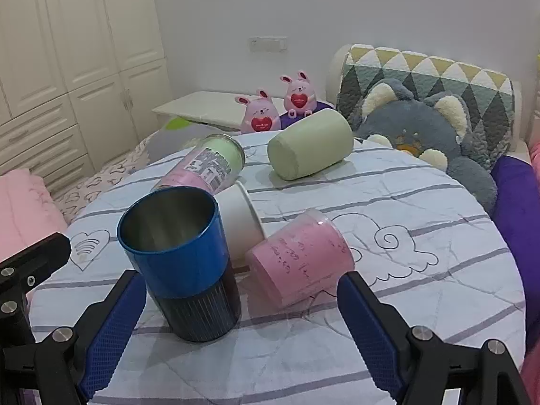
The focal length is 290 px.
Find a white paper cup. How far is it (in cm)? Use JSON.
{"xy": [244, 232], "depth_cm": 24.6}
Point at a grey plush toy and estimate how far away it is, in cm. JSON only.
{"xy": [431, 129], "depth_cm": 70.0}
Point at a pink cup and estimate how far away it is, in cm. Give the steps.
Position in the image: (302, 259)
Opposite edges: (262, 287), (341, 234)
Size in the image = √((341 - 262)² + (287 - 234)²) = 95 px
True size ≈ 7.1 cm
Depth = focal length × true size / size in the image = 290 × 7.1 / 95 = 21.7 cm
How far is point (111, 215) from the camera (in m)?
0.365
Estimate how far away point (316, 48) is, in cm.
117.0
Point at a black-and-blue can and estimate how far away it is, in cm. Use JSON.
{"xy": [170, 234], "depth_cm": 20.7}
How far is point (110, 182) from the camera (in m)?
1.342
